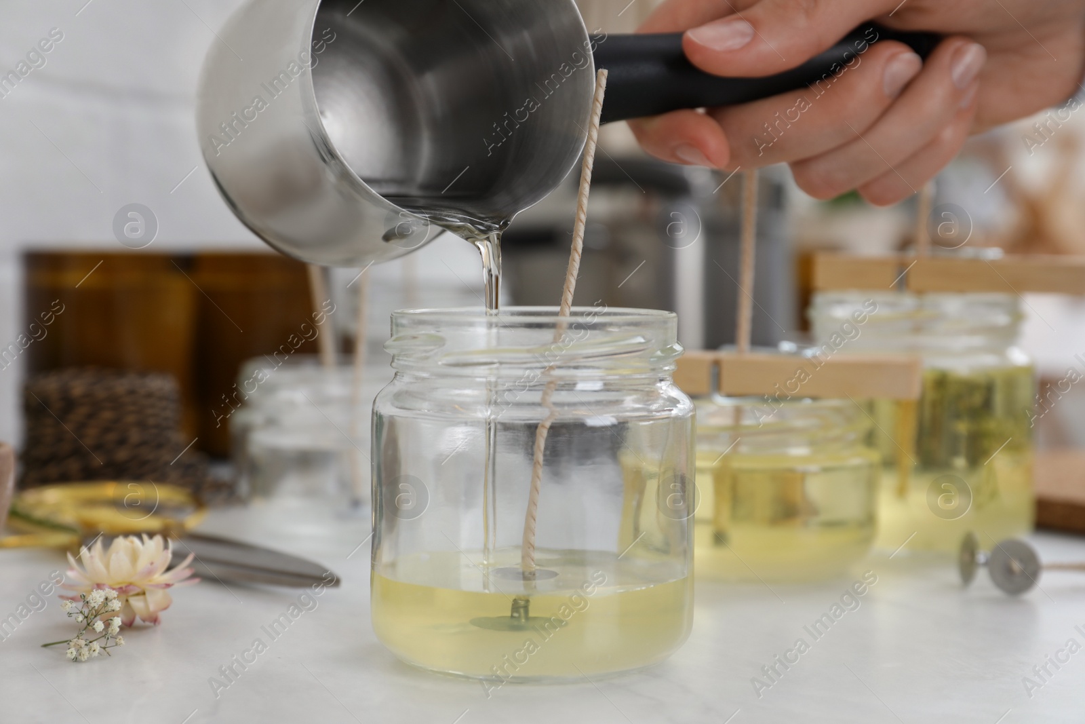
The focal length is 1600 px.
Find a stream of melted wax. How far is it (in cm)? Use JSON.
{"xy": [493, 306], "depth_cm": 37.5}
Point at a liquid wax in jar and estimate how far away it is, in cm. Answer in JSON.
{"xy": [559, 610], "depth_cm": 34.1}
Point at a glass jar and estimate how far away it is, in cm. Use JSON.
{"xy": [488, 493], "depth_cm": 35.9}
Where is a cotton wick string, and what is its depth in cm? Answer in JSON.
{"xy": [559, 329], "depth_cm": 35.2}
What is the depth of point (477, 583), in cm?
34.9
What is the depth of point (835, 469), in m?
0.431
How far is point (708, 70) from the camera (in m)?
0.419
